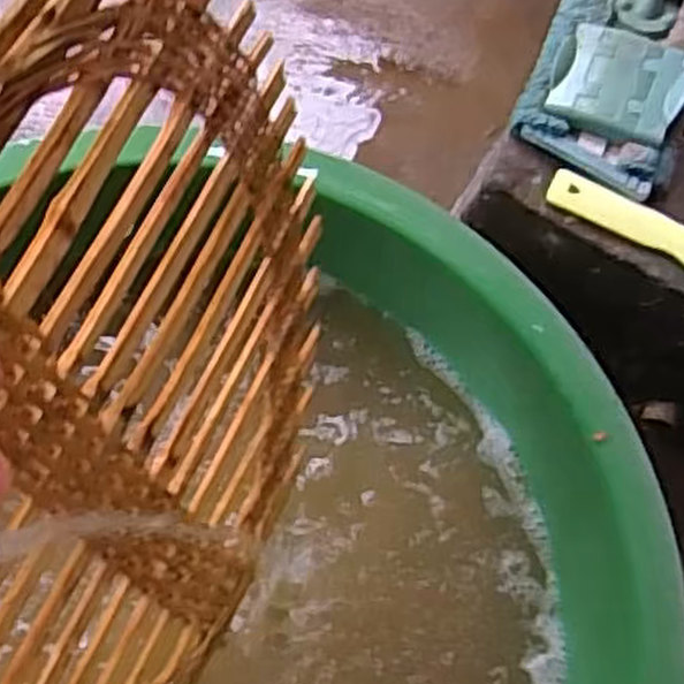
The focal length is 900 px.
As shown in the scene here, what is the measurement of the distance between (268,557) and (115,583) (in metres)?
0.23

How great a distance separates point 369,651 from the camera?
716 mm

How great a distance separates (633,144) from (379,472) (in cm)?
33.3

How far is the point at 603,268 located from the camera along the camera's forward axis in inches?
30.45

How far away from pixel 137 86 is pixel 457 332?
451mm

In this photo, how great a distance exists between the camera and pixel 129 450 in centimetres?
48.8

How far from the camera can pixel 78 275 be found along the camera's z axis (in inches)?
15.50

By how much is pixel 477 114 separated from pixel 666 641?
1.892 ft

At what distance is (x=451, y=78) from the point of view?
1023 mm

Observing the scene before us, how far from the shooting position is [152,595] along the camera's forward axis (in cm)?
55.5

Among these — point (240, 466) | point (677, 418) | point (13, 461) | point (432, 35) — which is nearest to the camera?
point (13, 461)

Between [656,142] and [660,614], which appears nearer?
[660,614]

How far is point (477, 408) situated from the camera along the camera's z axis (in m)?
0.80

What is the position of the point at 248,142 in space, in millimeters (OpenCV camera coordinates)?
(-54, -112, 514)

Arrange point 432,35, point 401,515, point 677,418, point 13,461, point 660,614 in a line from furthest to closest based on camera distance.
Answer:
point 432,35 → point 677,418 → point 401,515 → point 660,614 → point 13,461

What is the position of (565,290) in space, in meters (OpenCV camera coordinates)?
(0.190, -0.043, 0.808)

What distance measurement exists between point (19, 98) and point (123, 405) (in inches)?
7.57

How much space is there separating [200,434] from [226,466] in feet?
0.17

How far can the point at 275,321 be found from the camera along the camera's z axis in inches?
24.31

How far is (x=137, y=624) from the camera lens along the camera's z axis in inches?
21.51

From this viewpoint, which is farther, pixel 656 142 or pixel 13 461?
pixel 656 142

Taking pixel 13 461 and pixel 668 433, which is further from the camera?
pixel 668 433

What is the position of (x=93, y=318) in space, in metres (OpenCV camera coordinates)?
(-0.117, -0.011, 0.417)
